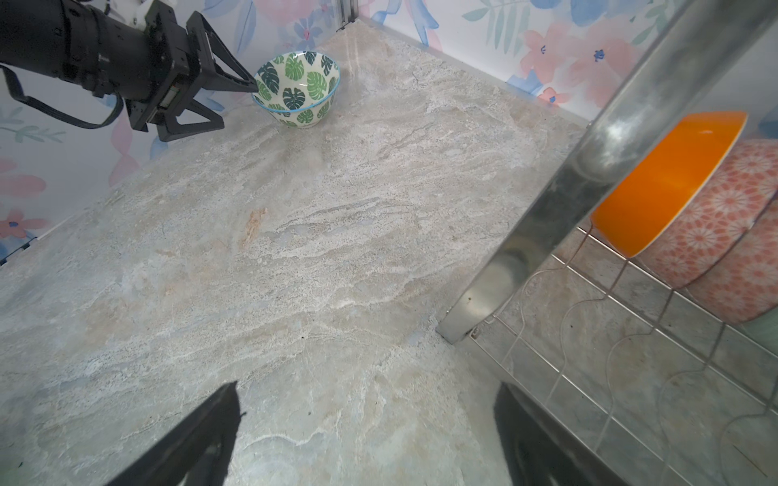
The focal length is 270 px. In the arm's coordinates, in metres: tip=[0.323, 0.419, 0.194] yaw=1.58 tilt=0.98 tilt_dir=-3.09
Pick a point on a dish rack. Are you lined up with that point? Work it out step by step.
Dish rack: pixel (589, 168)
Going straight down, the gripper lands at: (376, 402)
Error right in the image ≈ 0.089 m
Error up in the image ≈ 0.072 m
Image right, in the arm's axes = (cos(yaw), sin(yaw)) = (cos(1.58), sin(1.58)) = (-0.009, 1.000)
Image up, in the arm's axes = (-sin(yaw), cos(yaw)) = (-1.000, -0.009)
Move = error right × image right + error up × image up = 0.089 × (-0.009, 1.000) + 0.072 × (-1.000, -0.009) = (-0.073, 0.088) m
New position = tip + move = (0.323, 0.419) + (-0.073, 0.088) = (0.250, 0.507) m
Distance to move = √((-0.073)² + 0.088²) = 0.114 m
Lined up (within 0.02 m)? 0.114 ≥ 0.02, so no
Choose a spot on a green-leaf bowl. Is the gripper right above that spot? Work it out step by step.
Green-leaf bowl: pixel (296, 88)
Going straight down, the gripper lands at: (376, 402)
Error right in the image ≈ -0.114 m
Error up in the image ≈ 0.398 m
Image right, in the arm's axes = (cos(yaw), sin(yaw)) = (cos(1.58), sin(1.58)) = (-0.009, 1.000)
Image up, in the arm's axes = (-sin(yaw), cos(yaw)) = (-1.000, -0.009)
Move = error right × image right + error up × image up = -0.114 × (-0.009, 1.000) + 0.398 × (-1.000, -0.009) = (-0.397, -0.118) m
New position = tip + move = (0.323, 0.419) + (-0.397, -0.118) = (-0.074, 0.301) m
Distance to move = √((-0.397)² + (-0.118)²) = 0.414 m
Lined up (within 0.02 m)? 0.414 ≥ 0.02, so no
